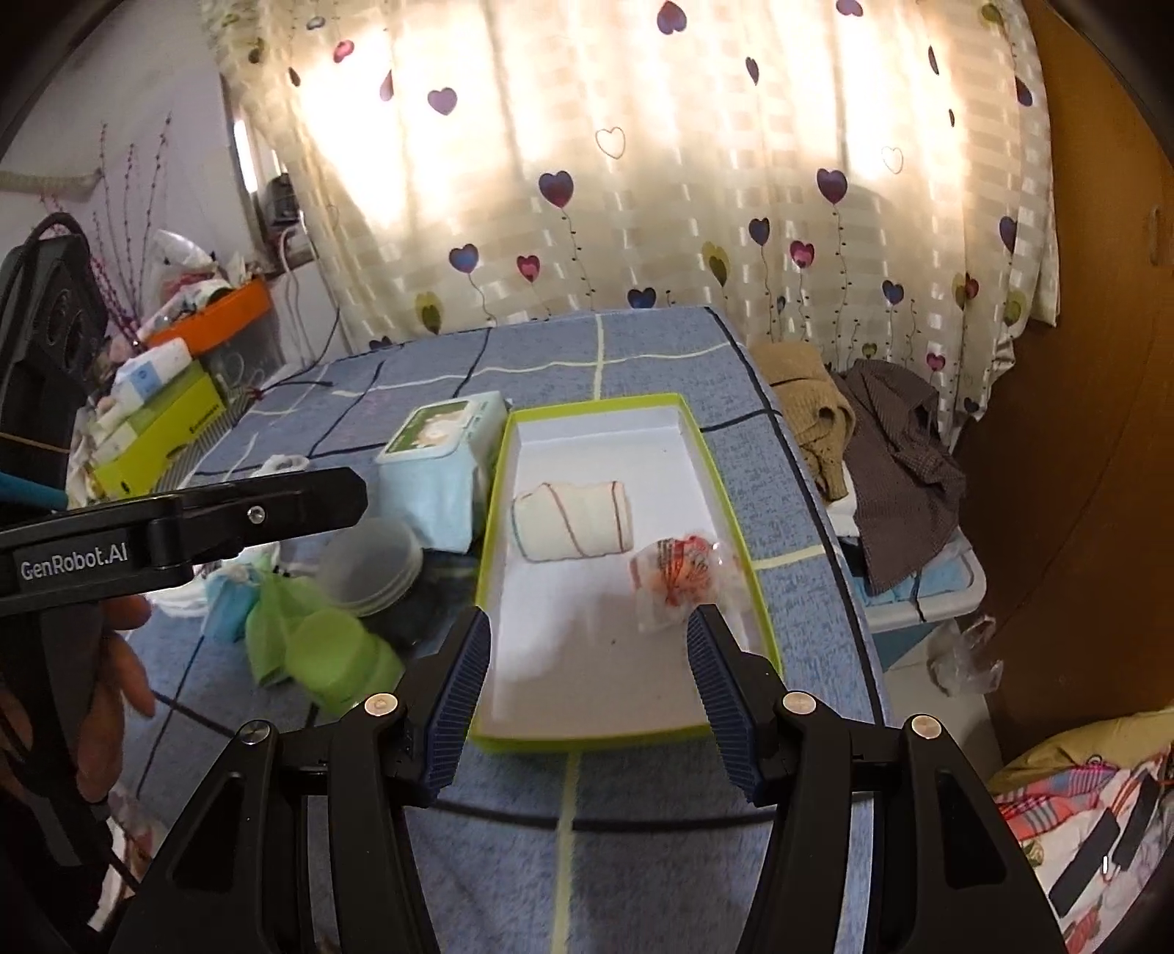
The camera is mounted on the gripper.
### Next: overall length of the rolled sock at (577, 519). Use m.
Looks like 0.072 m.

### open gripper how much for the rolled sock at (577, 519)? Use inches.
I'd put it at 1.9 in.

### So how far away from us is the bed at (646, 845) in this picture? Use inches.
The bed at (646, 845) sits about 6.4 in away.

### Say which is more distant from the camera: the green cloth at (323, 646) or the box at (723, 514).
The more distant is the box.

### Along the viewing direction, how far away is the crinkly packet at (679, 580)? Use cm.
Maybe 24.2 cm.

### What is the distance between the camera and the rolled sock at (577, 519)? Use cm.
I'd say 27.2 cm.

